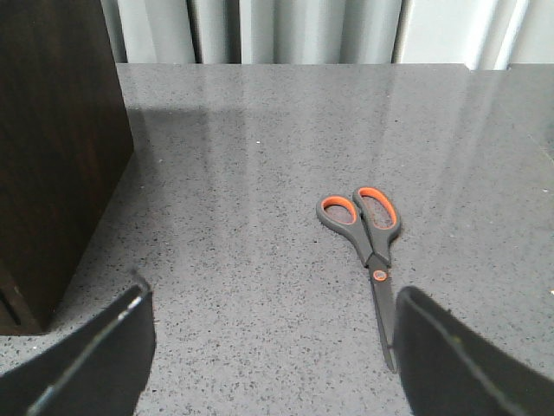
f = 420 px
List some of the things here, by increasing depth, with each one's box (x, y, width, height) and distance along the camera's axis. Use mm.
dark brown wooden box: [0, 0, 132, 335]; 335 mm
gray and orange scissors: [316, 187, 85, 186]; 401 mm

